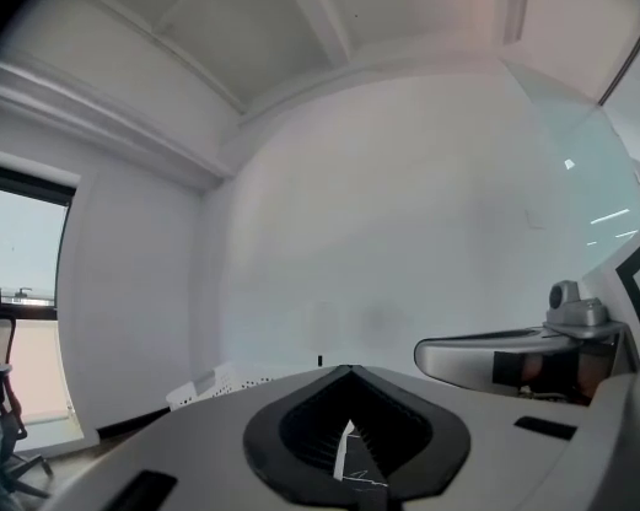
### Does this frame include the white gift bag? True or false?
false

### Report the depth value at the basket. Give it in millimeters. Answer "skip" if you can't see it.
404 mm

